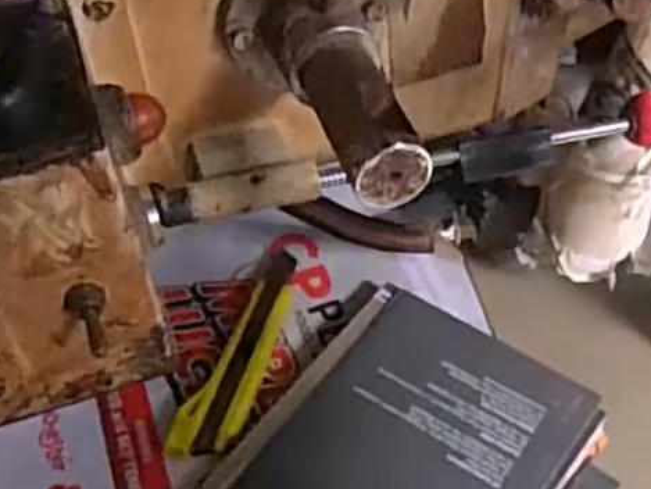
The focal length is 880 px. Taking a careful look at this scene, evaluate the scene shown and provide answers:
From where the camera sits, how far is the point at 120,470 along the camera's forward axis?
536mm

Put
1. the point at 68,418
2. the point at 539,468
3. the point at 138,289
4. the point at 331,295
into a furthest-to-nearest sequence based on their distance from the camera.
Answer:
the point at 331,295
the point at 68,418
the point at 539,468
the point at 138,289

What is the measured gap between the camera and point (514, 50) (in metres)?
0.439

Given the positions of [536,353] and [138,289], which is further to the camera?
[536,353]

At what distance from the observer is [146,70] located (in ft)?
1.234

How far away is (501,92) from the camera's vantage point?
1.486 ft

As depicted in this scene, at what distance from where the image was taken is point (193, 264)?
660 mm

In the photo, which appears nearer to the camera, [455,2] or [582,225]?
[455,2]

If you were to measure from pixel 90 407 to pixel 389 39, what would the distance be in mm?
311

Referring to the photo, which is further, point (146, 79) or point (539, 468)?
point (539, 468)

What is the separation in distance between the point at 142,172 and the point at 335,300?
0.236 meters

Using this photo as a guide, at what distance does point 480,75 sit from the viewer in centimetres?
44.2

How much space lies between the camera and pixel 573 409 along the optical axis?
1.719ft

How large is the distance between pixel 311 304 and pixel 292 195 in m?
0.227

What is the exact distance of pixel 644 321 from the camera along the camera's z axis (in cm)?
58.4

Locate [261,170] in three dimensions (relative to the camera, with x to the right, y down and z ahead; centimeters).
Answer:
(-2.9, -3.3, 39.4)

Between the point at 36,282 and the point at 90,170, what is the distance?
0.055 metres

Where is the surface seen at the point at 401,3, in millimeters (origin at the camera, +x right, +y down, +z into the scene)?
(34, -107, 393)

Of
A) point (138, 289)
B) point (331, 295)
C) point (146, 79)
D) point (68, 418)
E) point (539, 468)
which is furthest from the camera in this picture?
point (331, 295)

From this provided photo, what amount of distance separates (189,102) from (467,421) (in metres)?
0.259

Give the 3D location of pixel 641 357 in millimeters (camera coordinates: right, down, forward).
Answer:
(209, 75, 575)

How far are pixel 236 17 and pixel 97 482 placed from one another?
0.309 meters

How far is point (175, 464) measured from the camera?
531 millimetres
